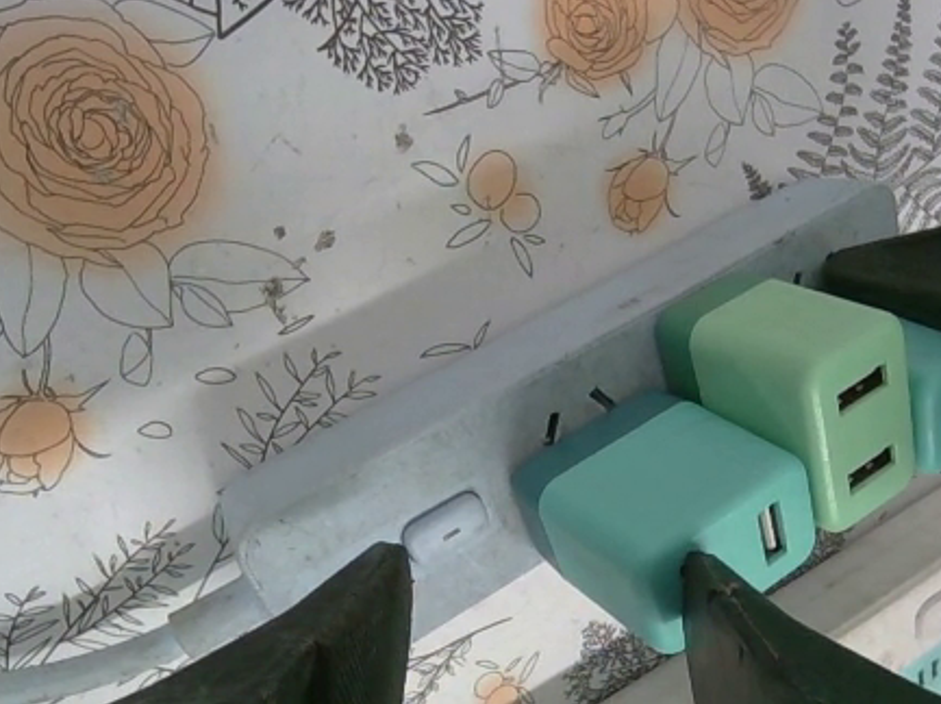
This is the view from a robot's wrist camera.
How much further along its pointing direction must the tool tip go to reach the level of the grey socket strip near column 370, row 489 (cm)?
Estimated 1.8 cm.
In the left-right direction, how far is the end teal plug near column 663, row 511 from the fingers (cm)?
It comes to 2.1 cm to the right.
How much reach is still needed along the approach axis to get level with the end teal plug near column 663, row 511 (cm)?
Approximately 0.8 cm.
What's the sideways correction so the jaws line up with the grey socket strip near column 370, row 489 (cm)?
Probably 3.3 cm to the left.
